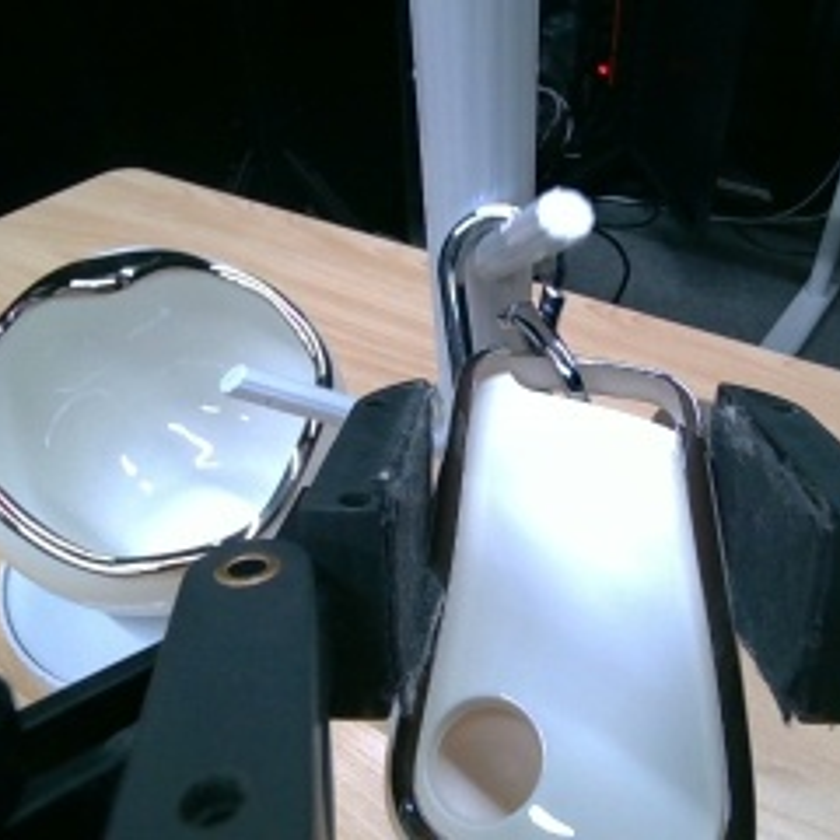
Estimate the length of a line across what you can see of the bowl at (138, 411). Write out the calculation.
Physical size ≈ 12.5 cm
Opposite edges: (5, 553), (269, 288)
Size in the image = √((269 - 5)² + (553 - 288)²) = 374 px
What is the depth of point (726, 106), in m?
1.609
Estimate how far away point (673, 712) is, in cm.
7.8
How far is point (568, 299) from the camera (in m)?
0.480
